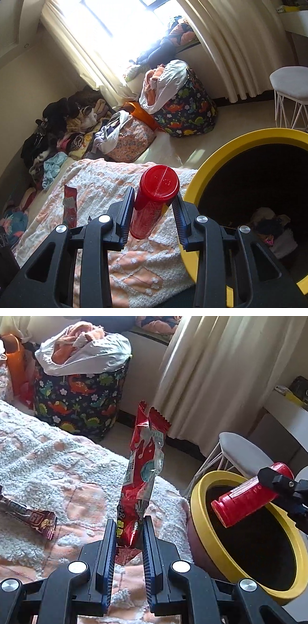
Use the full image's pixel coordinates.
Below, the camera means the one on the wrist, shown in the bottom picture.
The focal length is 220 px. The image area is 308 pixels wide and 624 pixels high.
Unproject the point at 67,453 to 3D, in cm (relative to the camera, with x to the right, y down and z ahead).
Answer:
(-12.5, -2.5, 29.8)

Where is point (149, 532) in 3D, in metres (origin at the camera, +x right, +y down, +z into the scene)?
(-0.002, 0.030, 0.102)

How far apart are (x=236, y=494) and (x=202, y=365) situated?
1.104 m

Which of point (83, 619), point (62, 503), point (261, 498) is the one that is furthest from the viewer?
point (62, 503)

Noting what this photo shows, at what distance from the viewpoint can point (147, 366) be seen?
1.262m

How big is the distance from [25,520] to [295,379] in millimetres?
1582

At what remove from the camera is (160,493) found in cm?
32.4

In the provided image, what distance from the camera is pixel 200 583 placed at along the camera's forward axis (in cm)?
6.7

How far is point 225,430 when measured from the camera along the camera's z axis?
4.291ft

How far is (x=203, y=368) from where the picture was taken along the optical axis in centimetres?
112.4

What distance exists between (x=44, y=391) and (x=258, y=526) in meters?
1.127

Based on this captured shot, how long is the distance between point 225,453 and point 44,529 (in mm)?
744

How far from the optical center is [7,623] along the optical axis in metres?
0.039

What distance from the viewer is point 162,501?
0.312 metres

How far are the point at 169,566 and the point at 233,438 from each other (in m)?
0.930

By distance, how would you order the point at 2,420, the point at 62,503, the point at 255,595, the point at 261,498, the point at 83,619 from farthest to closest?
the point at 2,420 → the point at 62,503 → the point at 261,498 → the point at 83,619 → the point at 255,595

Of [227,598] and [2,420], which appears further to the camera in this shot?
[2,420]

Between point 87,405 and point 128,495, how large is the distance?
3.381 feet

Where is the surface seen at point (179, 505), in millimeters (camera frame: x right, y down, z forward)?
(40, 55, 337)

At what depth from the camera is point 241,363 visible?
3.603 ft

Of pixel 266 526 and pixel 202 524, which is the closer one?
pixel 202 524

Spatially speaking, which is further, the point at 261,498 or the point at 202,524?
the point at 202,524

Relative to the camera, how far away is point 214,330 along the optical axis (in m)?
0.992
